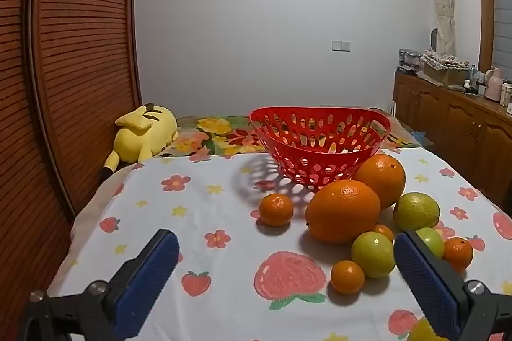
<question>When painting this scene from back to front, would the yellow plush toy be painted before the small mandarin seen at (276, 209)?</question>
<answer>yes</answer>
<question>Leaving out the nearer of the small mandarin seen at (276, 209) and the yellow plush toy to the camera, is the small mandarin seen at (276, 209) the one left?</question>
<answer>no</answer>
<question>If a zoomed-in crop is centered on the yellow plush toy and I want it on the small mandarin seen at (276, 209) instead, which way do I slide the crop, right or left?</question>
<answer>right</answer>
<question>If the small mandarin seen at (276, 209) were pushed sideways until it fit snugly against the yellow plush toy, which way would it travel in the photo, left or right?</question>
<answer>left</answer>
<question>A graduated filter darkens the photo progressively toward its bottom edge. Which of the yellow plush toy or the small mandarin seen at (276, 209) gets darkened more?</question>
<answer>the small mandarin</answer>
